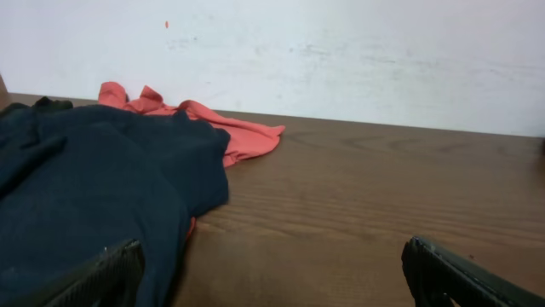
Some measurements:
The black garment at (112,171) is positioned to the gripper's left.
